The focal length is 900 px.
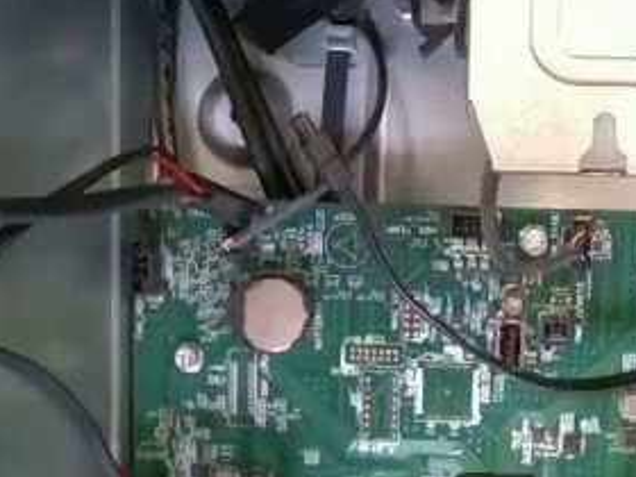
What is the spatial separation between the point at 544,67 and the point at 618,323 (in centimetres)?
10.4

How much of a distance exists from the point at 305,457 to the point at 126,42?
124mm

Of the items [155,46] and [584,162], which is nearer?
[584,162]

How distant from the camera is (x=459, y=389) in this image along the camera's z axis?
0.242 metres

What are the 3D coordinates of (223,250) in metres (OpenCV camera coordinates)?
(-0.025, 0.004, 0.253)

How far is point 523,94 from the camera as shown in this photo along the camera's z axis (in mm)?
155

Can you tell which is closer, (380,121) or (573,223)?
(573,223)

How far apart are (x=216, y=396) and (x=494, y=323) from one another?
80 mm

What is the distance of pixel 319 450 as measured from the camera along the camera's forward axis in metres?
0.251

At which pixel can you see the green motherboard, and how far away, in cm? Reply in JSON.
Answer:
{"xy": [609, 362], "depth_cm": 23.4}

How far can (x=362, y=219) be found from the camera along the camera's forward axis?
8.21 inches

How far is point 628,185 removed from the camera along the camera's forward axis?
24.5 centimetres

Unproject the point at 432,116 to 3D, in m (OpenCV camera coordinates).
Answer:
(0.033, -0.035, 0.254)

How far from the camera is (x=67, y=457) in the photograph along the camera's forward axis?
0.228m

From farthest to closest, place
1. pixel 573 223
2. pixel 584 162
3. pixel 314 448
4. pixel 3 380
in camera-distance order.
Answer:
pixel 314 448
pixel 573 223
pixel 3 380
pixel 584 162

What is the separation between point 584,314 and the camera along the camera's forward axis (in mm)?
235

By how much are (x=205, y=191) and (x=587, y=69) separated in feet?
0.324

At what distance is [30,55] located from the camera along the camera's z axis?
20.7cm
